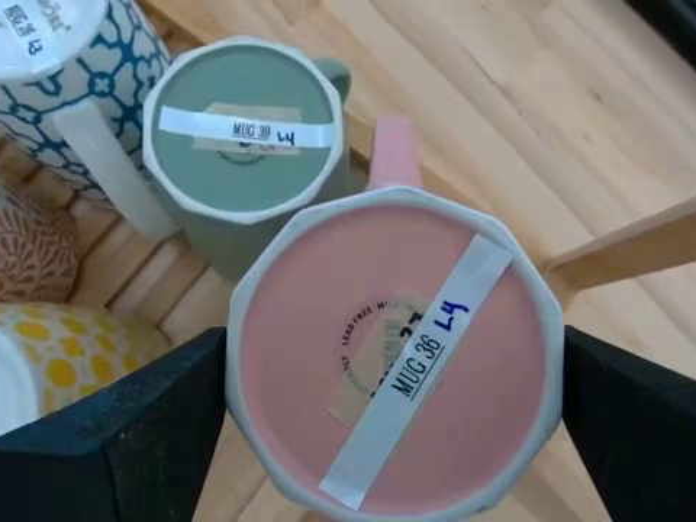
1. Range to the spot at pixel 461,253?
About 10.0 cm.
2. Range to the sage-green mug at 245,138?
About 15.8 cm.
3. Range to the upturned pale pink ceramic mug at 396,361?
About 9.7 cm.
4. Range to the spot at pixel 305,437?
About 9.4 cm.
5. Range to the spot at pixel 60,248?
About 22.7 cm.
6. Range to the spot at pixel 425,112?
About 28.3 cm.
